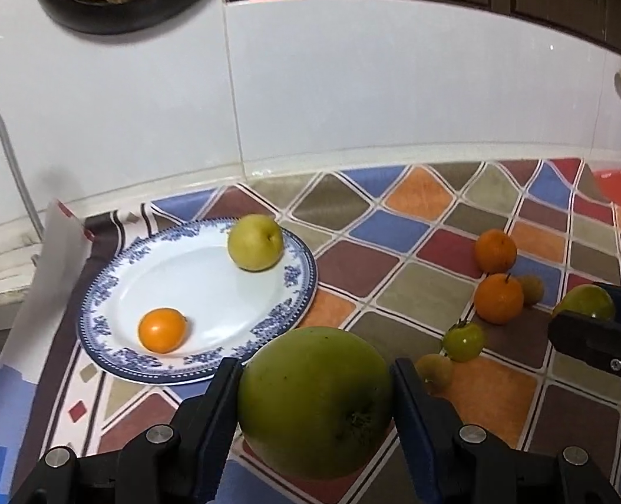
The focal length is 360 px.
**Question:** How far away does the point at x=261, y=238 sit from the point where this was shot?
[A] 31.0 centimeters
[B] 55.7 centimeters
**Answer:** [A]

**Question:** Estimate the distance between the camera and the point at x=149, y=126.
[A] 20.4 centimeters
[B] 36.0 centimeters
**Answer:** [B]

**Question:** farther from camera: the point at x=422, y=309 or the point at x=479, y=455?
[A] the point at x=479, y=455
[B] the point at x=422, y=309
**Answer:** [B]

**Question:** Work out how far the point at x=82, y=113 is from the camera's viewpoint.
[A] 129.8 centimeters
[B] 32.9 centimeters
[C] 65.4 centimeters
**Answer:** [B]

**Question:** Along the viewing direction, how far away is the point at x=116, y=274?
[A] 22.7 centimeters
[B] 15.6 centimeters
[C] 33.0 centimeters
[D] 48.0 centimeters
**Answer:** [C]

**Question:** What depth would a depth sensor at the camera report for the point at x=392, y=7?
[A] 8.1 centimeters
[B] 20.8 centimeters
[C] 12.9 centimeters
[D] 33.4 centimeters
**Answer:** [D]

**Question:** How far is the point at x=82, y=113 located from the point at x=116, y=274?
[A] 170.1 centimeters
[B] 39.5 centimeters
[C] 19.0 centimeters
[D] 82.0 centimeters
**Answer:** [C]

